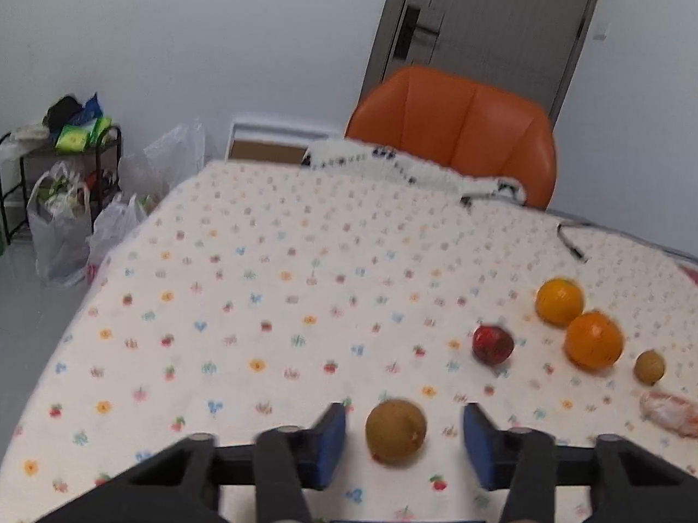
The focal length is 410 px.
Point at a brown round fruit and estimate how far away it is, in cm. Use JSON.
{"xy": [651, 364], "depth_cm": 26.8}
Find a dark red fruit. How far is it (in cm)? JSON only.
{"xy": [490, 342], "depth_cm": 23.6}
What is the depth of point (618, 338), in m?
0.256
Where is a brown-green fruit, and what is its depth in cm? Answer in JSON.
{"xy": [397, 423], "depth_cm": 16.4}
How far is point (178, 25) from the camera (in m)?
1.092
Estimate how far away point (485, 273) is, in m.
0.348
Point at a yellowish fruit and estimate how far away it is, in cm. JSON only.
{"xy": [560, 298], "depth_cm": 29.4}
